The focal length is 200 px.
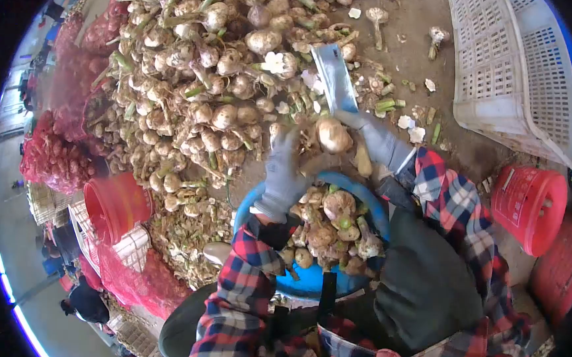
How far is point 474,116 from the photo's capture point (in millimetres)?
293

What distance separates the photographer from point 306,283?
1.725 feet

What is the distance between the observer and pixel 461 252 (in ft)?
0.550

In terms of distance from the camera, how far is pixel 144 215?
663 millimetres

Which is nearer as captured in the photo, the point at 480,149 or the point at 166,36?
the point at 166,36

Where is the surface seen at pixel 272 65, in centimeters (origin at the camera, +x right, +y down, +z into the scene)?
(-3.0, -22.8, 36.6)

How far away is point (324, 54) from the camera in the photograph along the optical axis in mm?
286

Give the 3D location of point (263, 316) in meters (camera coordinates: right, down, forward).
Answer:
(-0.037, 0.208, 0.253)

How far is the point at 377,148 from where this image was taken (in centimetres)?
28.3

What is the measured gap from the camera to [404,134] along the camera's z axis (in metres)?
0.443

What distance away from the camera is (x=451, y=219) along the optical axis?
0.211 meters

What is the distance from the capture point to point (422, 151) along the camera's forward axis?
245 mm

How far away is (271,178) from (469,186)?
1.012 ft

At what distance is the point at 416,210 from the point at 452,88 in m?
0.408

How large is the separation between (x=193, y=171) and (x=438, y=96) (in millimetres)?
789

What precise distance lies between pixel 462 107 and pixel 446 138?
10.2 cm

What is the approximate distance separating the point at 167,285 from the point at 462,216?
991 mm

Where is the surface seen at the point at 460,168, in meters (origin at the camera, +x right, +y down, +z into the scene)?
(0.506, -0.030, 0.429)

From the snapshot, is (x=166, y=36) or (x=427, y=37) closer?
(x=166, y=36)

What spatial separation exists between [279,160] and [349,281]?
0.391 metres
